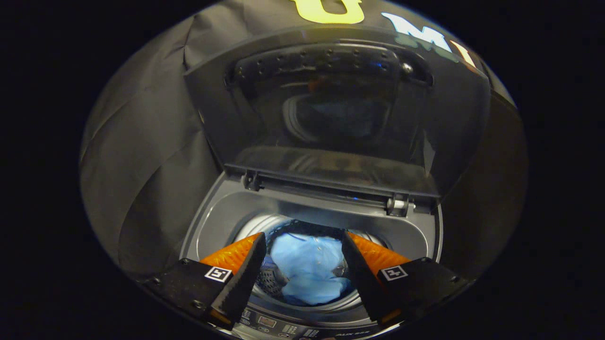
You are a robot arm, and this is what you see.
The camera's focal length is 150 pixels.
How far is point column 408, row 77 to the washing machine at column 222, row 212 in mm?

338

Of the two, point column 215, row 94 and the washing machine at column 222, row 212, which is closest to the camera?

point column 215, row 94

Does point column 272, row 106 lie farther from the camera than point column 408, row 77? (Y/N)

Y

